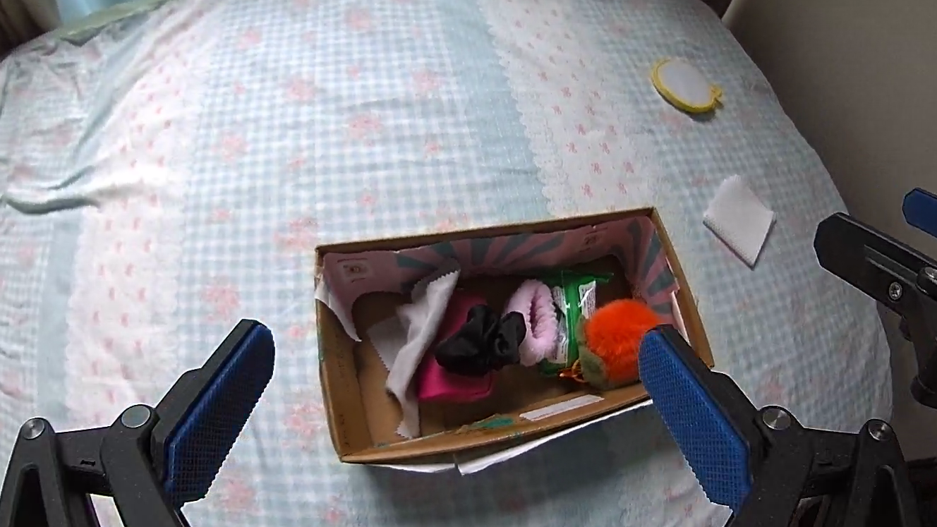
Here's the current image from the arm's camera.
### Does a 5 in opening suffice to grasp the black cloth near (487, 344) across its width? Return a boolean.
True

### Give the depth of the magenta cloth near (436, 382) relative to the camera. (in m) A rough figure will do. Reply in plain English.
The range from the camera to the magenta cloth near (436, 382) is 0.34 m.

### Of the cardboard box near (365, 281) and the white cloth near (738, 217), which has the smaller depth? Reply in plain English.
The cardboard box near (365, 281) and the white cloth near (738, 217) differ in depth, and the closer of them is the cardboard box.

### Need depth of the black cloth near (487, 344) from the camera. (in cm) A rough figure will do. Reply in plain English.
The range from the camera to the black cloth near (487, 344) is 34 cm.

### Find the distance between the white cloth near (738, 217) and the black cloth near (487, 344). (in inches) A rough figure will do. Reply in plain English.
The white cloth near (738, 217) and the black cloth near (487, 344) sit about 16 in from each other.

